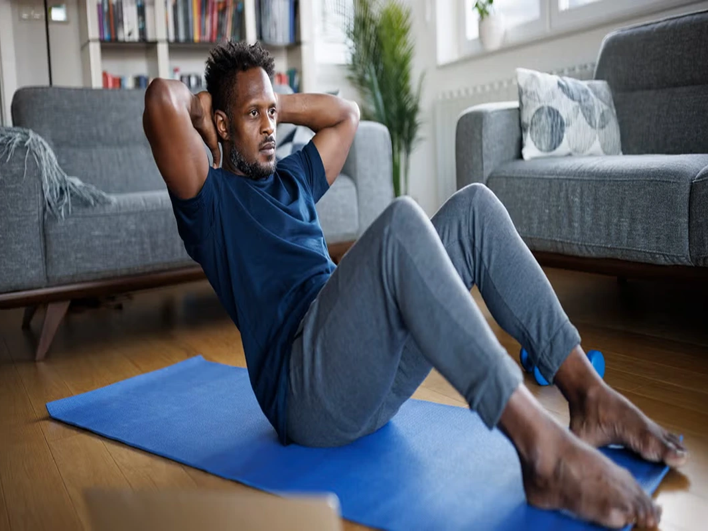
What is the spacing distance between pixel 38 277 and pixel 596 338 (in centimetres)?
169

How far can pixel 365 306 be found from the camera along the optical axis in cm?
102

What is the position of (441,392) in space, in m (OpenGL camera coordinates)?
(0.21, -0.31, -1.65)

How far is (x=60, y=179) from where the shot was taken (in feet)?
7.13

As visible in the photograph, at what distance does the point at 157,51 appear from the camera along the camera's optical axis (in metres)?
4.08

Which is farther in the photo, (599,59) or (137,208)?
(599,59)

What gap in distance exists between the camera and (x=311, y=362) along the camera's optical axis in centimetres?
110

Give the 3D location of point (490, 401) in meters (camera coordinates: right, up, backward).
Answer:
(0.18, -0.18, -0.91)

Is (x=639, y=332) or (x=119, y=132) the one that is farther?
(x=119, y=132)

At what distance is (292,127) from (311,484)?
2.07 m

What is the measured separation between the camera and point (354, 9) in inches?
163

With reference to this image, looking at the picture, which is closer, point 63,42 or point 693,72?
point 693,72

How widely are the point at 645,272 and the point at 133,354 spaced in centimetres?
155

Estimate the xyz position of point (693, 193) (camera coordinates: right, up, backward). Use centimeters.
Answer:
(86, 18, -174)

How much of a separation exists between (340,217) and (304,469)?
1.57 m

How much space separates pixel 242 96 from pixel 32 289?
1188 millimetres

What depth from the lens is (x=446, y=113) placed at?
4.05 meters

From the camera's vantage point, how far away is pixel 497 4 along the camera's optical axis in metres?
3.74

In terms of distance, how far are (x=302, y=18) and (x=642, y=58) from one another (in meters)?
2.41

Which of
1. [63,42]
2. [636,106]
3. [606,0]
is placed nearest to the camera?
[636,106]

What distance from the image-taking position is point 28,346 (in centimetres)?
233

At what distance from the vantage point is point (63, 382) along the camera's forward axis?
6.26 feet

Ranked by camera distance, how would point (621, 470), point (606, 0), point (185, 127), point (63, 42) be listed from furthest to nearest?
1. point (63, 42)
2. point (606, 0)
3. point (185, 127)
4. point (621, 470)
